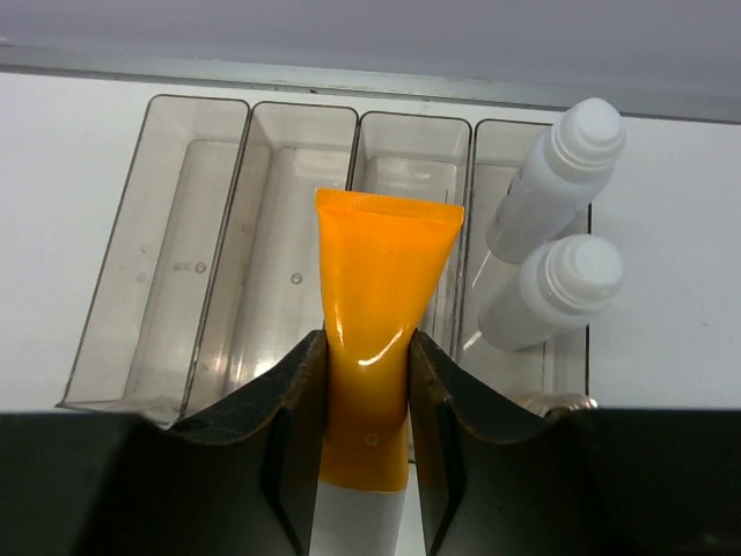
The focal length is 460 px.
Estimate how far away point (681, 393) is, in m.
0.31
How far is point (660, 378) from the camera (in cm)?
31.6
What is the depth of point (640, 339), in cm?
32.4
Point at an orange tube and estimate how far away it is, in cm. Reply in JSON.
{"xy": [384, 246], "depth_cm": 12.3}
